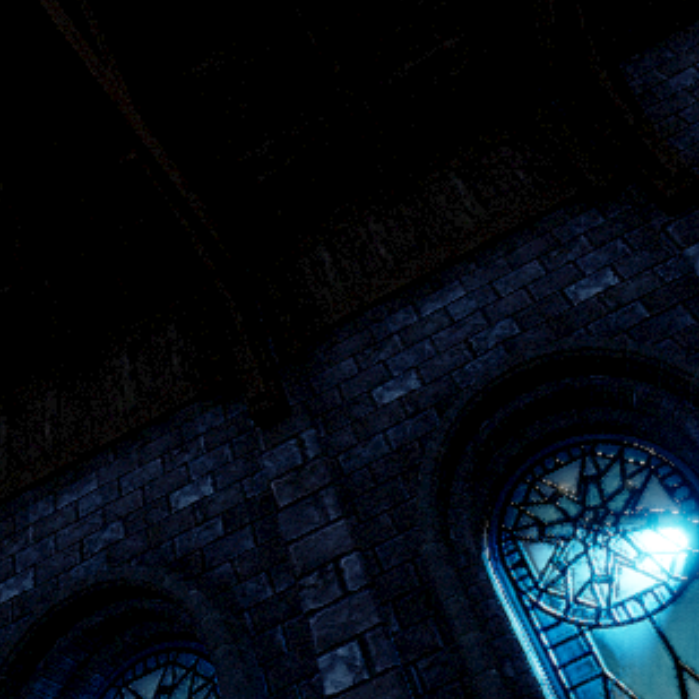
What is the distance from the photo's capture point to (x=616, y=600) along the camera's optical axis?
378 centimetres

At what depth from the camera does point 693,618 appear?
358 cm

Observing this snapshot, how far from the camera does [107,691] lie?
185 inches

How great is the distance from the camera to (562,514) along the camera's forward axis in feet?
13.8

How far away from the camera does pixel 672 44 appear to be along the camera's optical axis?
19.0 feet

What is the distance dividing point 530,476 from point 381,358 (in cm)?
130

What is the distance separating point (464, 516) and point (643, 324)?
5.32 feet

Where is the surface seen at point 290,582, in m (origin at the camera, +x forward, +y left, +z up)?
(4.21, 0.34, -1.41)

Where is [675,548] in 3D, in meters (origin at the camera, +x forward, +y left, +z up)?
(3.83, -1.82, -1.13)

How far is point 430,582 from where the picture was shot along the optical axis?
12.1 feet

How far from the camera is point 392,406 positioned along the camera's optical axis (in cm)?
471

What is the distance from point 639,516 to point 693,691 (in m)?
0.98

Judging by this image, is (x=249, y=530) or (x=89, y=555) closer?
(x=249, y=530)

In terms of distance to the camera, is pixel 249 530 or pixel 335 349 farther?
pixel 335 349

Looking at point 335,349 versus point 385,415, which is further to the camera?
point 335,349

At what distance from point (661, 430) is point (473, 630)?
1.74m

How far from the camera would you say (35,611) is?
447 cm

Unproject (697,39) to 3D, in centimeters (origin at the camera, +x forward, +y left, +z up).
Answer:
(572, -272, 236)

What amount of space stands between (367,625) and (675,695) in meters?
1.61

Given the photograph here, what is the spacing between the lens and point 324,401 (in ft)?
16.3

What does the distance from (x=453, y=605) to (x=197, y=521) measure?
2003mm
